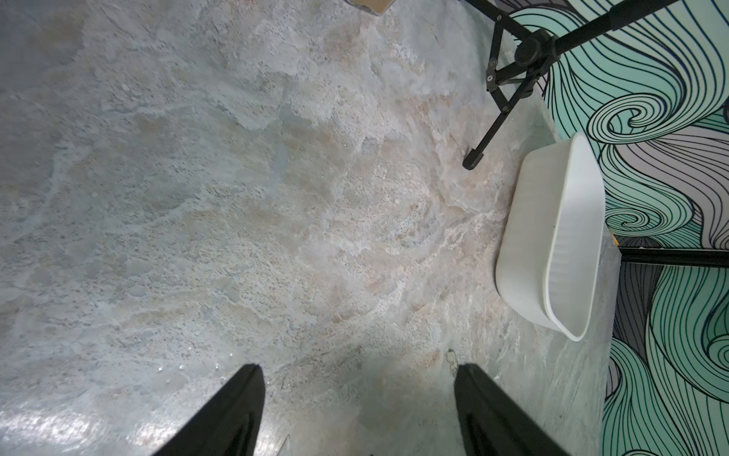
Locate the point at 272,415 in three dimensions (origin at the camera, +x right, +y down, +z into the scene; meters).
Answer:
(-0.061, 0.121, 0.180)

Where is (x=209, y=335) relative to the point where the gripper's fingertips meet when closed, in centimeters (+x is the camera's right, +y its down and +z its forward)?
(-9.5, 1.0, 6.6)

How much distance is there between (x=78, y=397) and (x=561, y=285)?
0.529m

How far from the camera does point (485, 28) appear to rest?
0.335 m

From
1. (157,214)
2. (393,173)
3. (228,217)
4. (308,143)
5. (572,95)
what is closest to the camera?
(157,214)

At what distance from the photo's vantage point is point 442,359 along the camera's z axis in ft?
0.925

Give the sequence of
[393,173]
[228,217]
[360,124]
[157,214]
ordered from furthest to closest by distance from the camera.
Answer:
[393,173], [360,124], [228,217], [157,214]

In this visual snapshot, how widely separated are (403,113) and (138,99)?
0.204 m

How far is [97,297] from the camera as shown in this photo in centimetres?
13.3

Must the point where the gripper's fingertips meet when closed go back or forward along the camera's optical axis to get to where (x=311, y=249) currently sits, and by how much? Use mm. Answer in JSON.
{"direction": "forward", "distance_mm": 103}

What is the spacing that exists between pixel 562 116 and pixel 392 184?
0.459 meters

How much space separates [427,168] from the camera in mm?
272

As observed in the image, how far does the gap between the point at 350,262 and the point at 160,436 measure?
15.5cm

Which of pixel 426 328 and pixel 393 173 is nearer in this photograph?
pixel 393 173

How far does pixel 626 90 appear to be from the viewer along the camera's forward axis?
0.419 m

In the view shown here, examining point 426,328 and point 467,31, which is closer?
point 426,328

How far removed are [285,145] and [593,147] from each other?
2.081 feet

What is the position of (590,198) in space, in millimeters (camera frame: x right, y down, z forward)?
(375, -51, 412)

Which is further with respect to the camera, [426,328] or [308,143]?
[426,328]

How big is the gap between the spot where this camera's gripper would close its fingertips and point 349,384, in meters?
0.138

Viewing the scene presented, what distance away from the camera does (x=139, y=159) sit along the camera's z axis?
142mm

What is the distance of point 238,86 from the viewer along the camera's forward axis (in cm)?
17.0

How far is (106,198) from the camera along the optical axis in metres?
0.135

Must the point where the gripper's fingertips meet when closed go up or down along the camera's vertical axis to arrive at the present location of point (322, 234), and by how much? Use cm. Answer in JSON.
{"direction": "up", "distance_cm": 4.9}

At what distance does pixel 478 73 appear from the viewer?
1.065 ft

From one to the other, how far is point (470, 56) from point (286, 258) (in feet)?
1.049

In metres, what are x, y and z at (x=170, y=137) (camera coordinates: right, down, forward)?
(-0.111, -0.052, 0.150)
